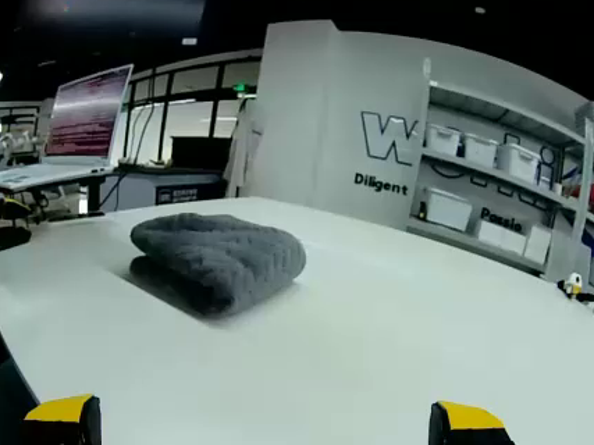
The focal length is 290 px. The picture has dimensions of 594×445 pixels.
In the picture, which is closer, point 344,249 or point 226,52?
point 344,249

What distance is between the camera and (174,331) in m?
0.254

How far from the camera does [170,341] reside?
0.776 feet

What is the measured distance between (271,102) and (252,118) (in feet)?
1.039

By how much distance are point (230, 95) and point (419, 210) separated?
302.4 cm

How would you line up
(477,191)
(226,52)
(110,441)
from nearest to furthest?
(110,441)
(477,191)
(226,52)

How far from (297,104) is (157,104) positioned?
2.938 metres

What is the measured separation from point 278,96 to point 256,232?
2.900 meters

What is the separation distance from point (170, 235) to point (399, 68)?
3018 mm

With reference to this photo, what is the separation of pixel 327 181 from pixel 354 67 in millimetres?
1270

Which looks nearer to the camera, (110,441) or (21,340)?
(110,441)

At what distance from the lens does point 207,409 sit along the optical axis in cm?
16.8

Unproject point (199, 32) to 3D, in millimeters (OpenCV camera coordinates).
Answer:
(-194, -434, 533)

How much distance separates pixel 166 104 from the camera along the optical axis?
4.369 meters

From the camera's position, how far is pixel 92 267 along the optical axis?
1.151 ft

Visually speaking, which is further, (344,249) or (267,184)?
(267,184)

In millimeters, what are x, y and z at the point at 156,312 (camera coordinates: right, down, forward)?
(-151, 94, 281)

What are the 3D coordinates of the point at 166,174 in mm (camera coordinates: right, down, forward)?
(-1095, -441, 2327)

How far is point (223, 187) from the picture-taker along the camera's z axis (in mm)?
2990

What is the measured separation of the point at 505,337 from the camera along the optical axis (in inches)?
14.08

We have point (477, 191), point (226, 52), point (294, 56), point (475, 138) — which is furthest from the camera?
point (226, 52)

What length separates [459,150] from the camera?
2.150 meters

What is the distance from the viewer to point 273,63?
290.6 centimetres
